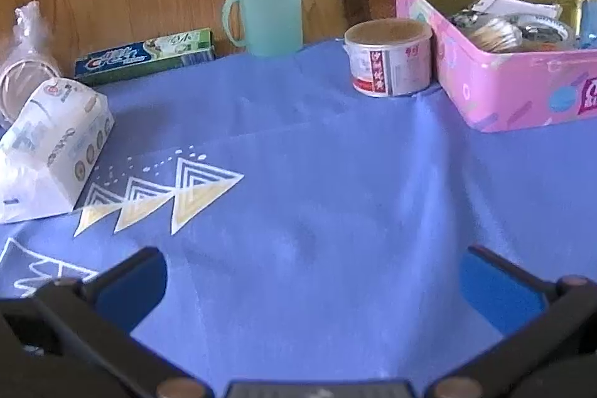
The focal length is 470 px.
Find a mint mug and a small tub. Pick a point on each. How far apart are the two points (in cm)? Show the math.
Mint mug: pixel (267, 10), depth ≈ 55.5 cm
Small tub: pixel (390, 56), depth ≈ 42.6 cm
Offset across the image ≈ 15.3 cm
Depth offset = 55.5 - 42.6 = 12.9 cm
Total distance = sqrt(offset across the image^2 + depth offset^2) = sqrt(15.3^2 + 12.9^2) = 20.0 cm
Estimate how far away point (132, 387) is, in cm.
6.0
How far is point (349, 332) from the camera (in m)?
0.239
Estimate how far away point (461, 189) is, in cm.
31.9
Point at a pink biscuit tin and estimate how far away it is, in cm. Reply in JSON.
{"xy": [578, 88], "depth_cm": 35.5}
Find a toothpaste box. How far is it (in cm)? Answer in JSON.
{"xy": [145, 53], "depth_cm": 59.3}
